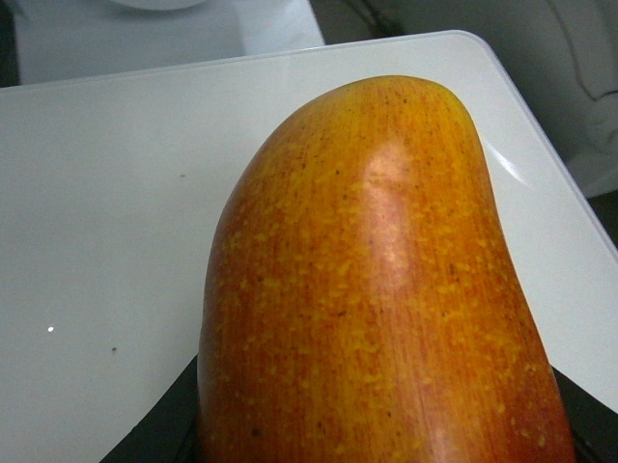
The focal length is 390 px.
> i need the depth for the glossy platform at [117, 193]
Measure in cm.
17.3 centimeters
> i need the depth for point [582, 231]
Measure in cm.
19.0 centimeters
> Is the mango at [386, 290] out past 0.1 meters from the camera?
nope
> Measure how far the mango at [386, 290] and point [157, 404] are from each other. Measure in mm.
47 millimeters
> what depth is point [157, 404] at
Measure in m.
0.070 meters
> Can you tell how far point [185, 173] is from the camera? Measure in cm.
18.1 centimeters
